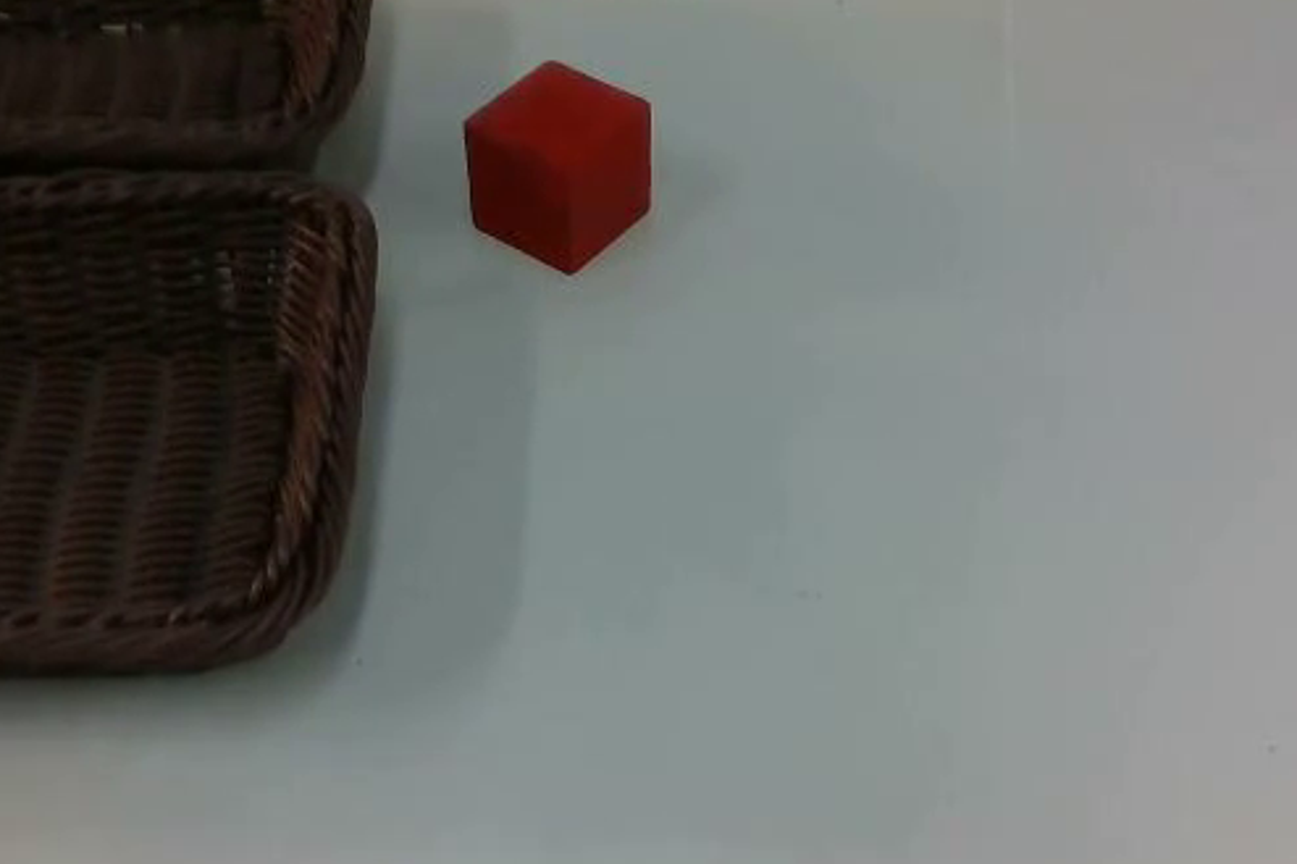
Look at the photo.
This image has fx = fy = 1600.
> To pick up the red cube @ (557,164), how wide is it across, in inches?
3.1in
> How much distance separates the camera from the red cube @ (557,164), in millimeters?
559mm
